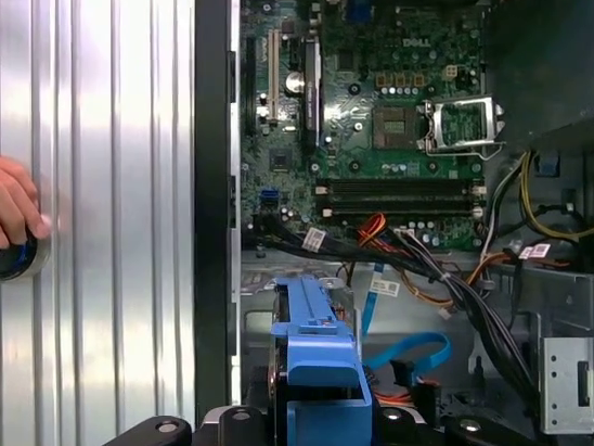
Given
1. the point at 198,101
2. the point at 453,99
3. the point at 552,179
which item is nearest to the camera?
the point at 198,101

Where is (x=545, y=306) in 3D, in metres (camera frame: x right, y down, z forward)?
(0.186, 0.062, 0.326)

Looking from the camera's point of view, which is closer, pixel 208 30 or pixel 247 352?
pixel 208 30

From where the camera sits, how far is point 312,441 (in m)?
0.109

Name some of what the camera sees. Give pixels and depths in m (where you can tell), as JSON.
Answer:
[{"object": "blue disk wire", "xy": [437, 357]}, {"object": "blue carrier", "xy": [317, 374], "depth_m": 0.112}]

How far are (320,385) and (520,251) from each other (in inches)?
12.00

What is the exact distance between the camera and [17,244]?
1.246ft

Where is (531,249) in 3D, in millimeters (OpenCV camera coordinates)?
(188, 21, 349)

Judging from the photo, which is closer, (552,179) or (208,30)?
(208,30)

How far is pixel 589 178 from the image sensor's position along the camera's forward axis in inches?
16.90

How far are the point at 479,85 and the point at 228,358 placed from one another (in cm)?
34.7

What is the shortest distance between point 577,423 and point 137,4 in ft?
1.655

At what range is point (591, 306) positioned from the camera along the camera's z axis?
0.281 meters

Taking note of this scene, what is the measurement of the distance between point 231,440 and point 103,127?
39.4 centimetres

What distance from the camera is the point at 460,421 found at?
11.4 centimetres

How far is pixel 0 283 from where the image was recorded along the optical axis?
0.413 metres

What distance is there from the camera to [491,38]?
1.371 ft

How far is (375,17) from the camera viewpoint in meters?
0.416
